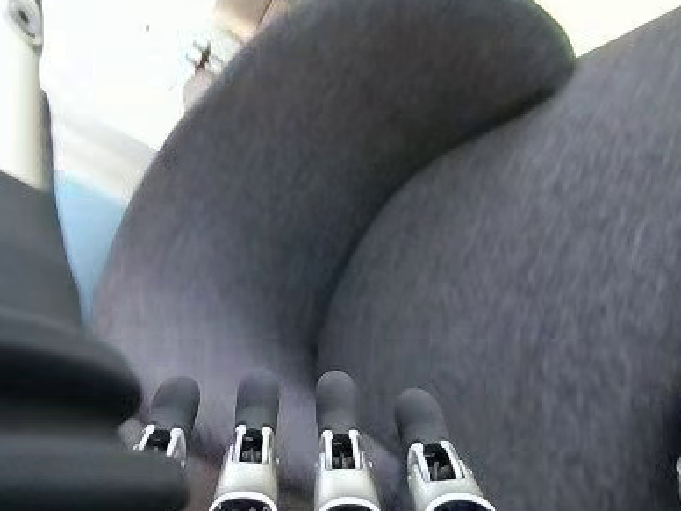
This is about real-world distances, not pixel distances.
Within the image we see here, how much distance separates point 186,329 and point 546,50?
1.926 feet

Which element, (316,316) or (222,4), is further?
(222,4)

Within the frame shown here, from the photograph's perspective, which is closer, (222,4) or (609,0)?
(609,0)

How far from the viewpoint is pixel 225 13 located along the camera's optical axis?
2129mm

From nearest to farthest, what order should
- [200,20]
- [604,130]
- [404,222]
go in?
[604,130]
[404,222]
[200,20]

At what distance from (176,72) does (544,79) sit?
5.306ft

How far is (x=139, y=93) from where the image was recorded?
6.394 feet

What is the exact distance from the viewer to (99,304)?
0.798 m

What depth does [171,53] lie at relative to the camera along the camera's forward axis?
2015 mm

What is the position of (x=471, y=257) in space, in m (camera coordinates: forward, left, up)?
(0.650, -0.149, -0.003)

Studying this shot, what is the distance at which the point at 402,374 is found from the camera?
0.637m

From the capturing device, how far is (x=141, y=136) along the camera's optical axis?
194.2 cm

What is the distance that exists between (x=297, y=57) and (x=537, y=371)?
588 mm

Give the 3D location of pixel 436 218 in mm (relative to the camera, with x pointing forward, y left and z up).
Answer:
(768, -129, 49)

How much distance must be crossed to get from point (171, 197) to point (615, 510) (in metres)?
0.753

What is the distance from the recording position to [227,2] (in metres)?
2.133

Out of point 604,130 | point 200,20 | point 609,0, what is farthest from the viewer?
point 200,20

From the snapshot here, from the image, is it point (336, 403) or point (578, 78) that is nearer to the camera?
point (336, 403)

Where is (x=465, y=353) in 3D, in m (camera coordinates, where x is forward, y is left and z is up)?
(0.566, -0.125, -0.100)

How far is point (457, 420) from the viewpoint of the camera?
530 mm

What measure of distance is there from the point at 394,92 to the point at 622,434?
0.556 meters

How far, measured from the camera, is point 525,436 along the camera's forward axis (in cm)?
46.2

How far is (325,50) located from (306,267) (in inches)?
13.54
